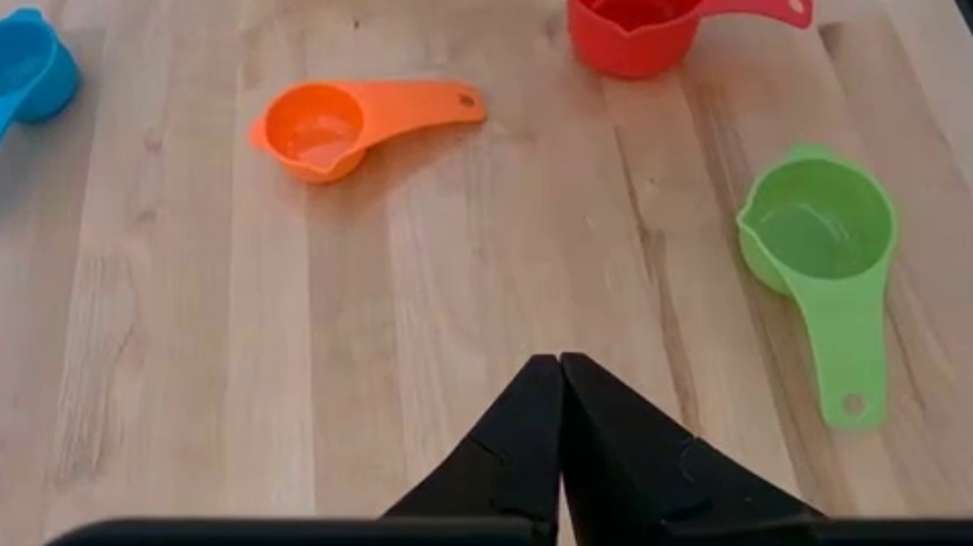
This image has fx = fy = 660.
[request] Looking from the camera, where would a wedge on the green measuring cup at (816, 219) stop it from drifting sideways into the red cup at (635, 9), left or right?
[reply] left
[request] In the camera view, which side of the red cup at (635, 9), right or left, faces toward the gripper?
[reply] left
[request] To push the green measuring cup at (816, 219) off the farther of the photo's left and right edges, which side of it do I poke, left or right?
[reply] right
